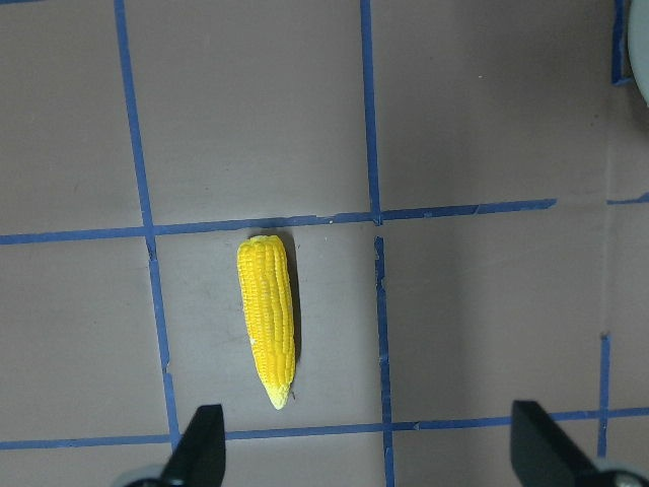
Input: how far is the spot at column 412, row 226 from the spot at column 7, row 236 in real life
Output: ~17.0 inches
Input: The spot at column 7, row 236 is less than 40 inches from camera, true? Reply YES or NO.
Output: YES
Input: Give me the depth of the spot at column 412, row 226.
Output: It's roughly 19.5 inches from the lens.
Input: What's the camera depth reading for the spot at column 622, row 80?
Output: That's 18.4 inches.
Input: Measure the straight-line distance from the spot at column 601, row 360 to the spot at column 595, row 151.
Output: Roughly 8.9 inches.
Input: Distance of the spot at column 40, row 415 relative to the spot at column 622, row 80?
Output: It's about 28.4 inches.
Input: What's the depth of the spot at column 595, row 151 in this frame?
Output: Close to 18.8 inches.
